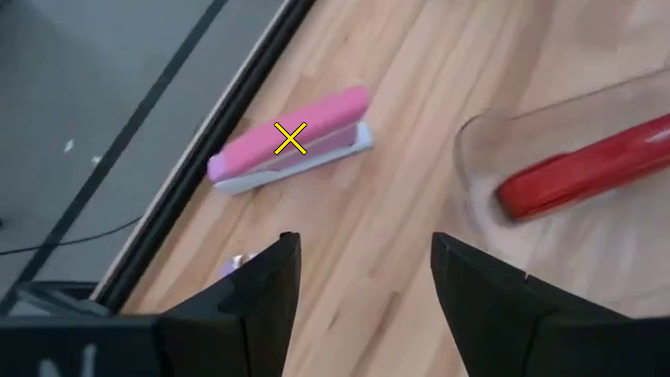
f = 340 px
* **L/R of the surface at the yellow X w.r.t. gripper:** left
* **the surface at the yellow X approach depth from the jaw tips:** 204 mm
